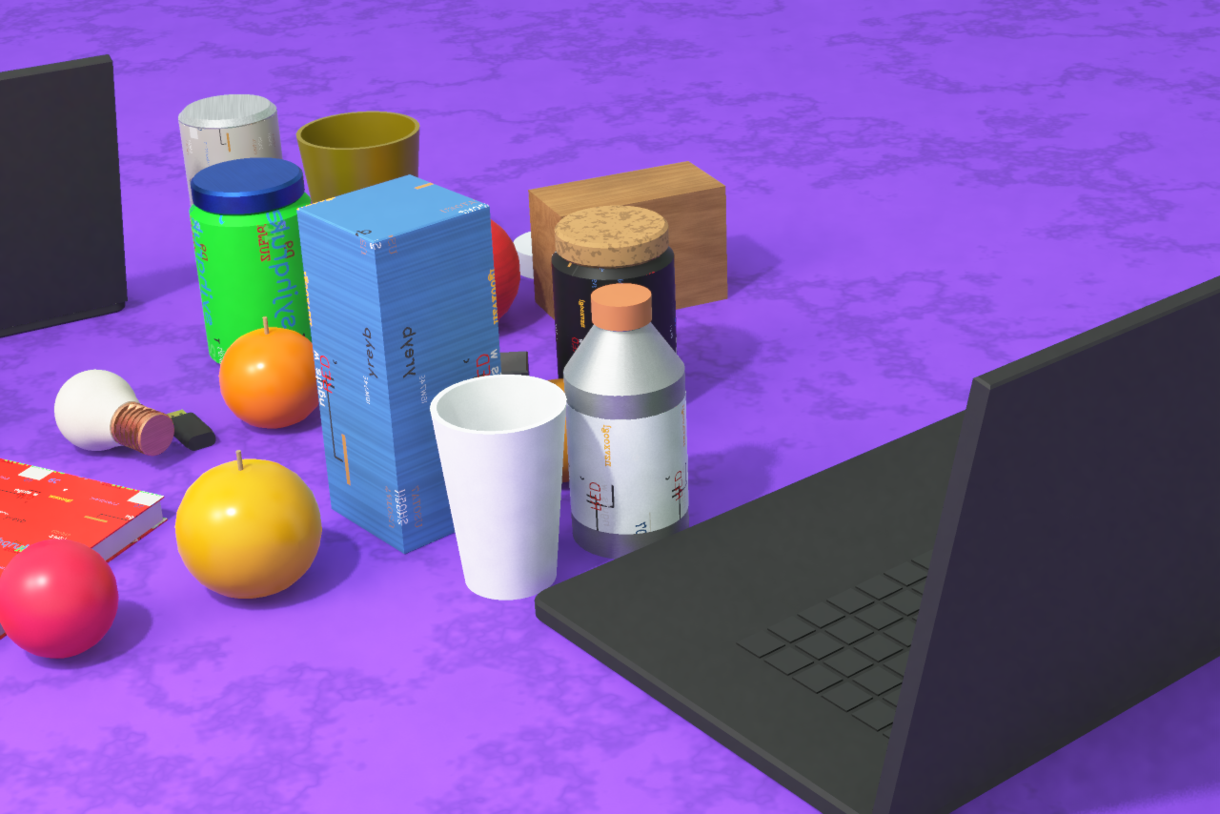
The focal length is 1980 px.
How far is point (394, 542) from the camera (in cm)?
103.3
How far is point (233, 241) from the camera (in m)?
1.196
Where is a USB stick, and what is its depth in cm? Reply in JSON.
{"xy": [192, 430], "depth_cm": 115.0}
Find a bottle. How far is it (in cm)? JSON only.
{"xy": [625, 428], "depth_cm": 98.3}
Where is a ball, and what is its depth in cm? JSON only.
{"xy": [57, 599], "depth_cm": 92.1}
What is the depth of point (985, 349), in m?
1.230
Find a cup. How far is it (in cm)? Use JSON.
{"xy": [503, 479], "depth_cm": 94.7}
